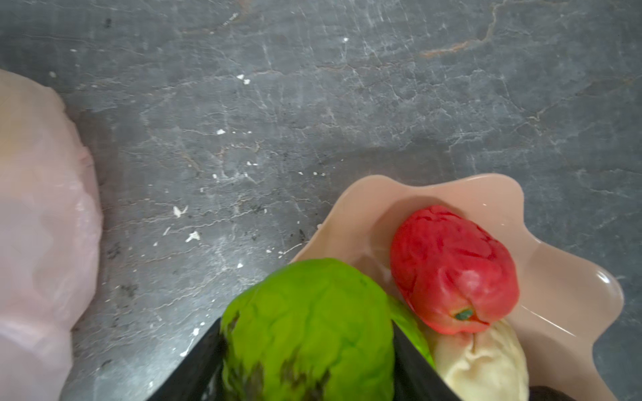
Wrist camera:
the red fruit at [452, 267] further from lens than the point at [228, 297]
[A] Yes
[B] No

B

For this image, determine the depth of the green bumpy fruit at [306, 313].
[A] 4 cm
[B] 7 cm

B

Report the depth value at the peach bowl at [573, 277].
[A] 2 cm
[B] 15 cm
[C] 4 cm
[D] 8 cm

B

Checking: how far is the point at [156, 234] from the peach bowl at [573, 277]?
[A] 48 cm
[B] 31 cm

B

Distance of the point at [194, 240] from the lens?
[A] 37 cm
[B] 19 cm

B

